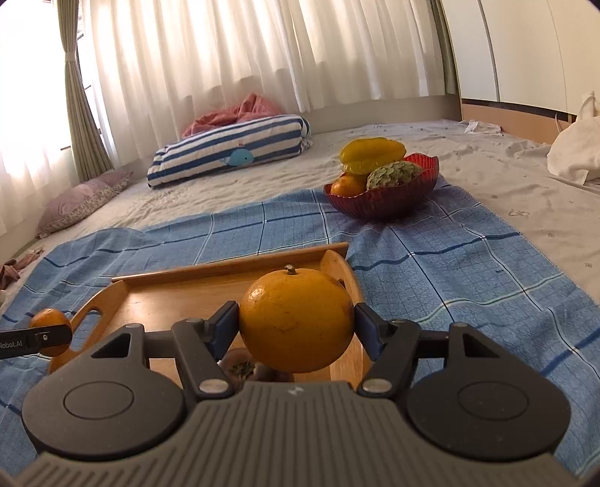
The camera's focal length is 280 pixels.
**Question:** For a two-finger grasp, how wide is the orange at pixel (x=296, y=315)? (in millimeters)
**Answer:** 52 millimeters.

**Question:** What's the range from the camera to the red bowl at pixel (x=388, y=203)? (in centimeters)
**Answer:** 41.2 centimeters.

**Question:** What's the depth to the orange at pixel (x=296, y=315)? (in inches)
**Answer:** 4.5 inches.

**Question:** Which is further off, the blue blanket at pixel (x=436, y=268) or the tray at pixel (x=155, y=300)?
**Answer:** The tray.

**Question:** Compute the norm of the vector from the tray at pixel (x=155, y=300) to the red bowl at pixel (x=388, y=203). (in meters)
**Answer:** 0.373 meters.

